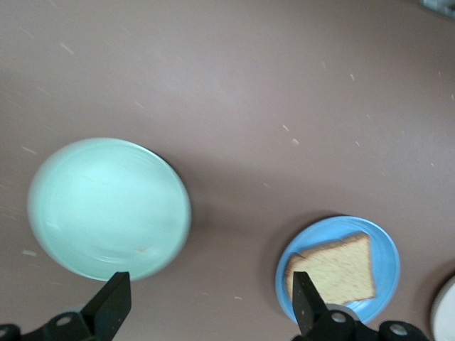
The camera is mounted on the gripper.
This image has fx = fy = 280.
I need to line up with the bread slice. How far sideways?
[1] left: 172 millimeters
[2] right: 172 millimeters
[2] right: 172 millimeters
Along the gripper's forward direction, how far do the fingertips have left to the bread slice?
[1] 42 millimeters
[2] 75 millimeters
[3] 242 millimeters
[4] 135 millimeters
[3] 242 millimeters
